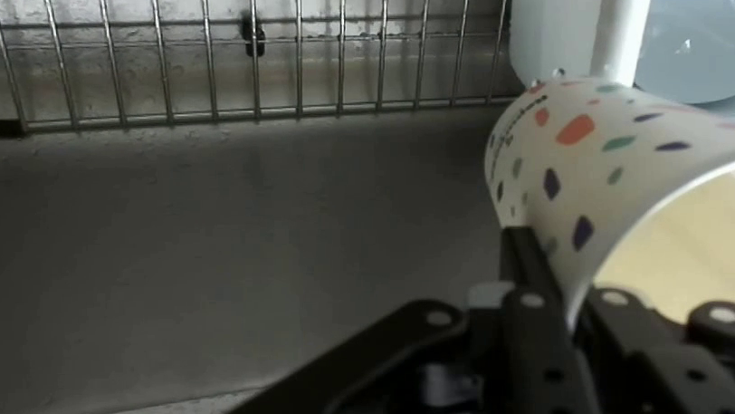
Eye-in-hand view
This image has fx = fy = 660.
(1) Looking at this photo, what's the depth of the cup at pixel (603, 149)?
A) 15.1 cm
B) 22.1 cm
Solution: A
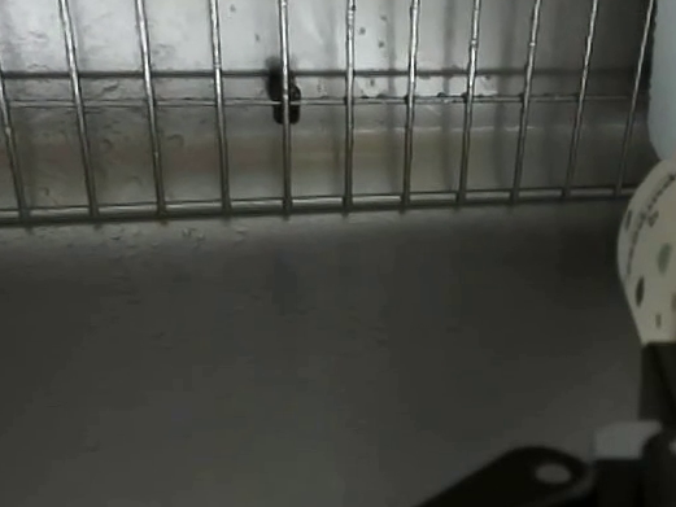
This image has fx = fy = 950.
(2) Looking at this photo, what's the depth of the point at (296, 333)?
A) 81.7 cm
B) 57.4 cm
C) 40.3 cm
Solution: C
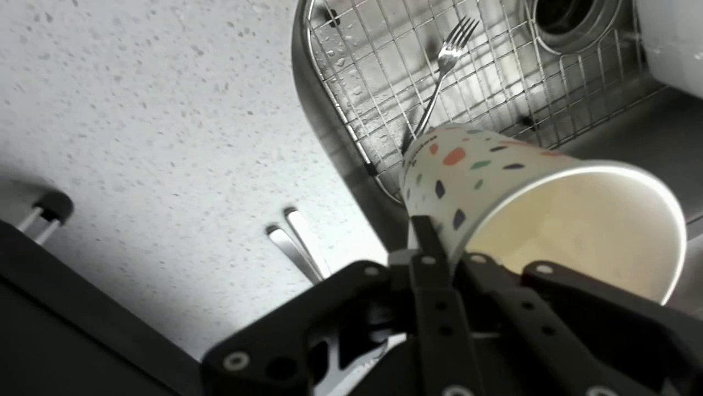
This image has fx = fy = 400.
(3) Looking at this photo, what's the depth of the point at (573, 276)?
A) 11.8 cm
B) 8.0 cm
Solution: A
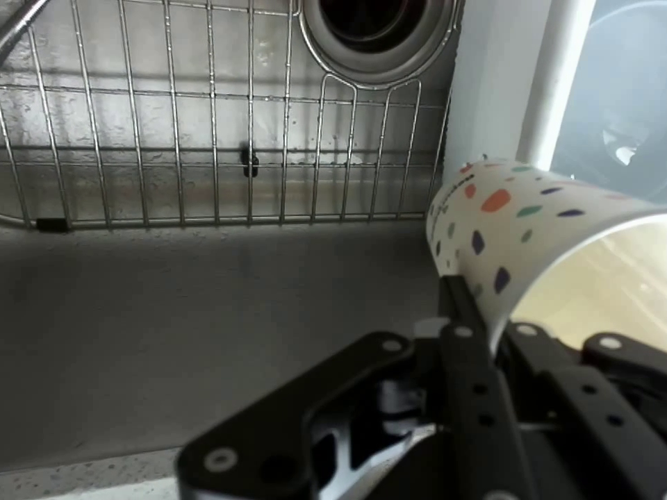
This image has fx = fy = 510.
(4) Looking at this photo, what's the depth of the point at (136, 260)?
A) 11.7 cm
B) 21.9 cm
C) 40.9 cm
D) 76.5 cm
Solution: C
